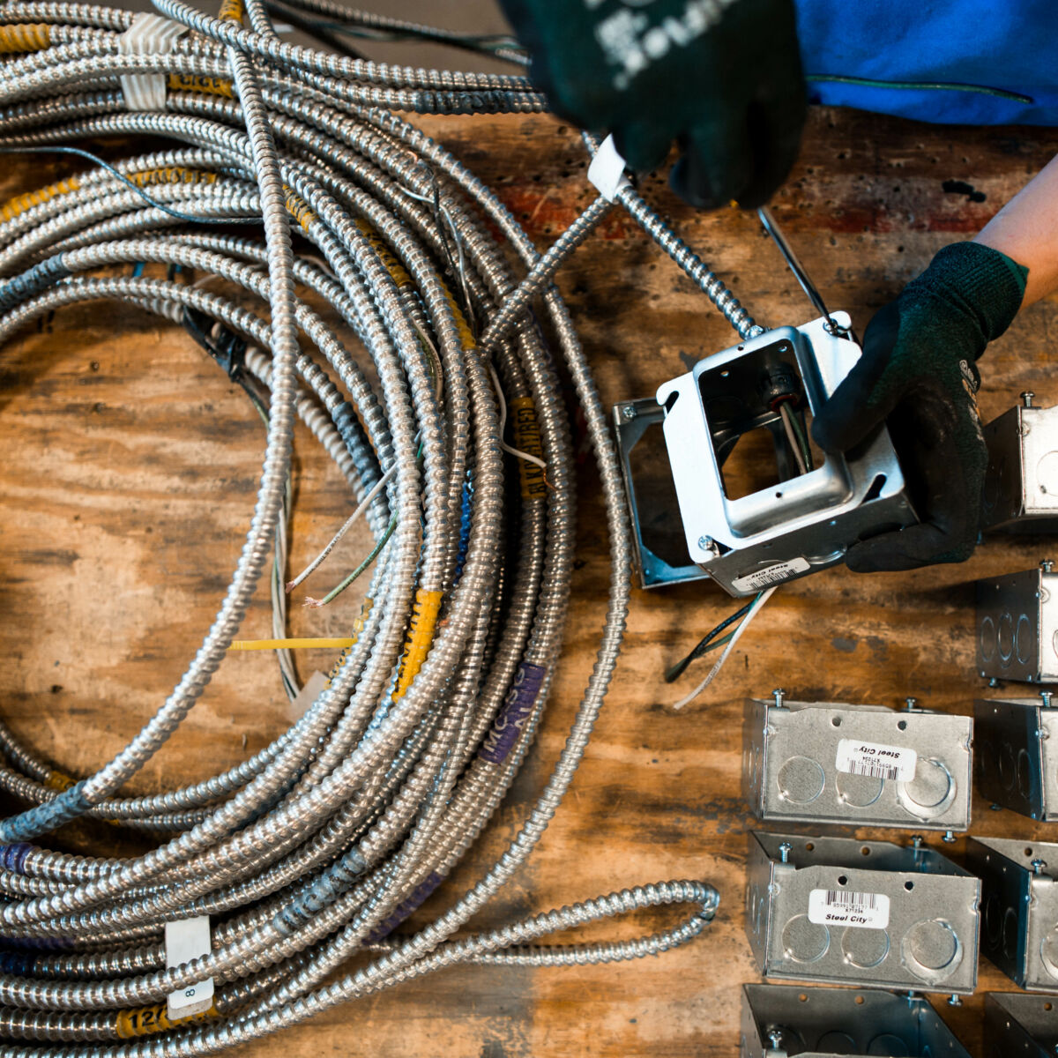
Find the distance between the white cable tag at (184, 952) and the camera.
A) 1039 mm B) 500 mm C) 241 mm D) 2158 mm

B

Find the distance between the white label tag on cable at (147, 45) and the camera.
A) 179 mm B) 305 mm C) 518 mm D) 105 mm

C

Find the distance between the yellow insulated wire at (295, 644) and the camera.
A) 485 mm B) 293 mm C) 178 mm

A

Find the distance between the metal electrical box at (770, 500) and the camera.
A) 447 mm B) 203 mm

A

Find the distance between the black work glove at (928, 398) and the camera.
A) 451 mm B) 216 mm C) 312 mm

A

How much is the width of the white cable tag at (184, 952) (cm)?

2.2 cm

